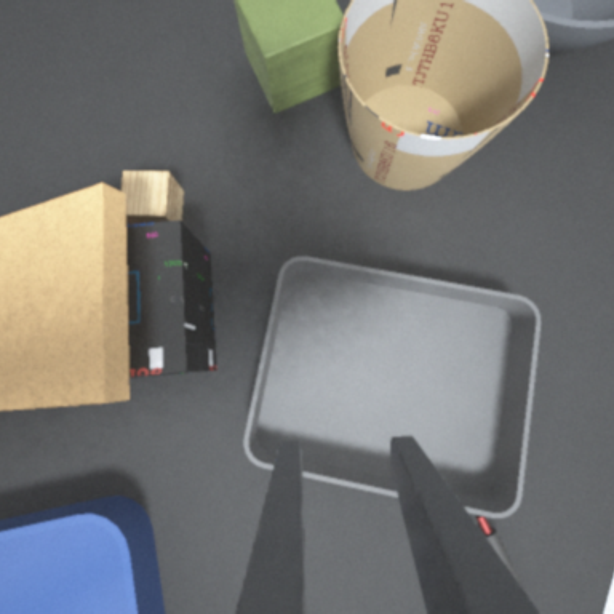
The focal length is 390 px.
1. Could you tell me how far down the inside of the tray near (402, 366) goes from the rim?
2.9 centimetres
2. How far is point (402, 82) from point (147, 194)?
19.2 centimetres
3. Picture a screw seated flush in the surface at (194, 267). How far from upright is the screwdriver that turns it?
90 deg
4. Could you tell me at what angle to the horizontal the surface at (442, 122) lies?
0 deg
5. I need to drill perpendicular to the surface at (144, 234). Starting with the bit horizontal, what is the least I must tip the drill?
90 deg
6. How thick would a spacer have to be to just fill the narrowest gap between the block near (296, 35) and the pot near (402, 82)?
1.4 centimetres
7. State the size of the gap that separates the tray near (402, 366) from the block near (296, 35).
11.8 centimetres
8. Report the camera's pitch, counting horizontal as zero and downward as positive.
81 deg
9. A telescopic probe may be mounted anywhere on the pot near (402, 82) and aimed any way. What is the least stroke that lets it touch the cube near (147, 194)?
11.7 centimetres
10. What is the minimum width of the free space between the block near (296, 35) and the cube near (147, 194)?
8.7 centimetres
